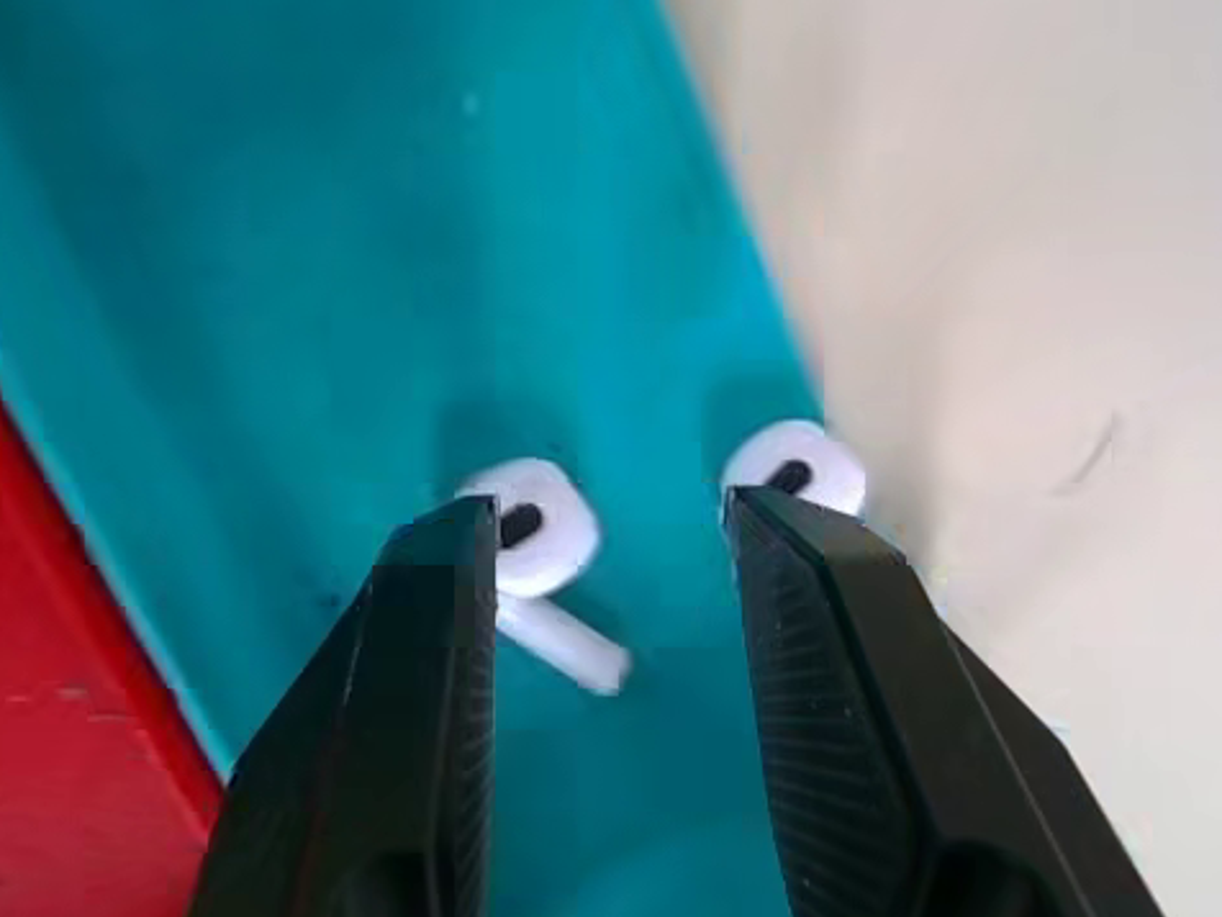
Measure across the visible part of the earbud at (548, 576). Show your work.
Actual span: about 3.3 cm
Edge pixels: (515, 460), (579, 682)
Span in the image = sqrt((579 - 515)^2 + (682 - 460)^2) = 231 px
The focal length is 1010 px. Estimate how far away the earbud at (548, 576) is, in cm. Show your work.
Distance = focal length * actual span / span in the image = 1010 * 3.3 / 231 = 14.4 cm
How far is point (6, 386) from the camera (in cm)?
10.4
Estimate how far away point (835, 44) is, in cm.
13.9
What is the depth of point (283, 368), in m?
0.133
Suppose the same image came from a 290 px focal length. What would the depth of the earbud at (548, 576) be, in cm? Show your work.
Distance = focal length * actual span / span in the image = 290 * 3.3 / 231 = 4.1 cm
